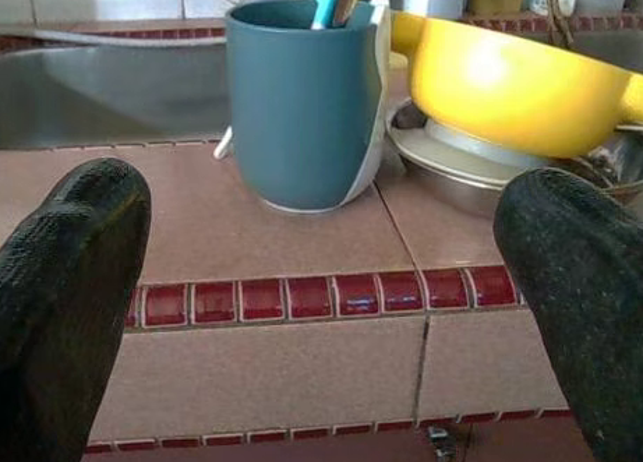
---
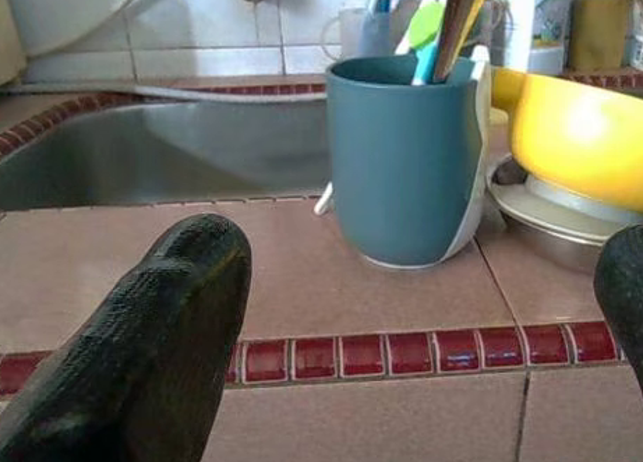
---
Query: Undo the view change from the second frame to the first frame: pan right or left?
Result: left
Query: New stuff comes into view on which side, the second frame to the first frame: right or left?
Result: right
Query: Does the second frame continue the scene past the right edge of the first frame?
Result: no
